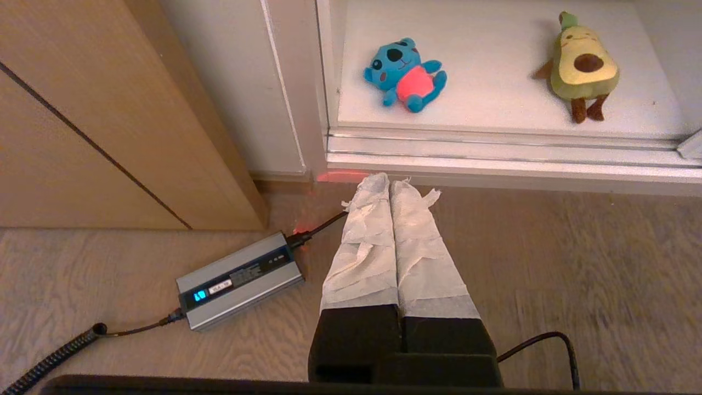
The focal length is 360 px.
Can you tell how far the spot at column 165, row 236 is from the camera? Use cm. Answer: 75.1 cm
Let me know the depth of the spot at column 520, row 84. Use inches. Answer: 32.2 in
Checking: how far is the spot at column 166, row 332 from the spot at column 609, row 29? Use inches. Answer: 48.4 in
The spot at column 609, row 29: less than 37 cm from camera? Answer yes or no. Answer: no
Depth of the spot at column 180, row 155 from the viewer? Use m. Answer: 0.478 m
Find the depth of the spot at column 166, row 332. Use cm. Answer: 67.1 cm
